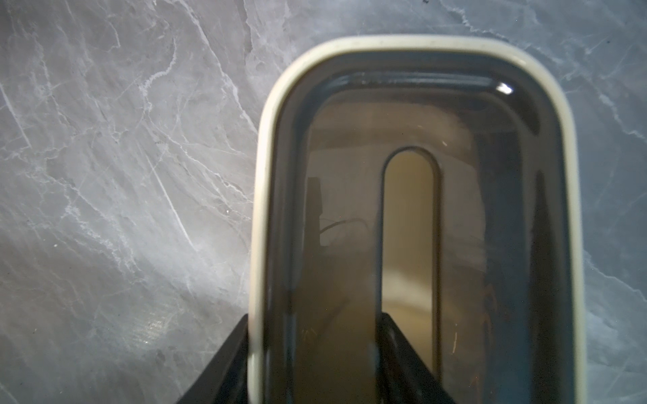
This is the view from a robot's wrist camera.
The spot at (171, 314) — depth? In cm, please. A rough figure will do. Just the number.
15
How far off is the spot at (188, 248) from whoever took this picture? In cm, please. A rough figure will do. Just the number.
15
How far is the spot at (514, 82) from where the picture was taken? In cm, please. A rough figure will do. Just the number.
8
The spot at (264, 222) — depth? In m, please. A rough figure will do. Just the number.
0.08
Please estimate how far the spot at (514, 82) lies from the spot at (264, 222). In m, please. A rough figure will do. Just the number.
0.10
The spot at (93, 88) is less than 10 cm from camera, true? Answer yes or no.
no
